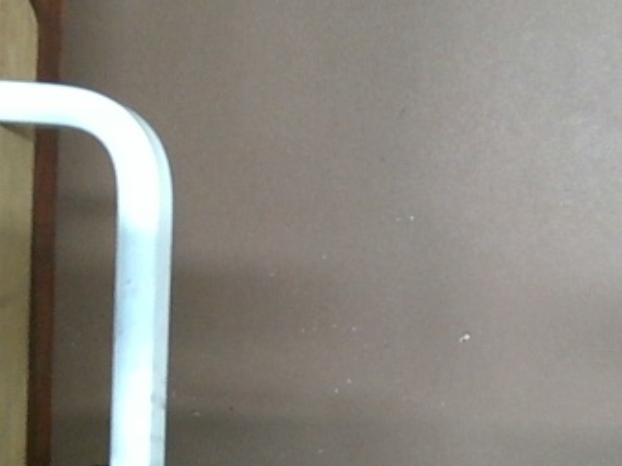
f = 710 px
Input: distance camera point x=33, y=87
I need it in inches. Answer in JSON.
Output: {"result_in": 5.4}
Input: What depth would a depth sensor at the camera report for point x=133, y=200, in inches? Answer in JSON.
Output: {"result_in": 5.1}
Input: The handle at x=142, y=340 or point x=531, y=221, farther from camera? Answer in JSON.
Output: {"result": "point x=531, y=221"}
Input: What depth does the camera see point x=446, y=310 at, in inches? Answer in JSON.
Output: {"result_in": 10.8}
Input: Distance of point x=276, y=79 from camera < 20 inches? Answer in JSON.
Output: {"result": true}
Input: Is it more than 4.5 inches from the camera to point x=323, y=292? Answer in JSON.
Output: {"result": true}
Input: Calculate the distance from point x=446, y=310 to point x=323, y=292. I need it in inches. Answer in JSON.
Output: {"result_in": 1.9}
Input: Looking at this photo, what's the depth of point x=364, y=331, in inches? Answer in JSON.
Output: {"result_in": 10.9}
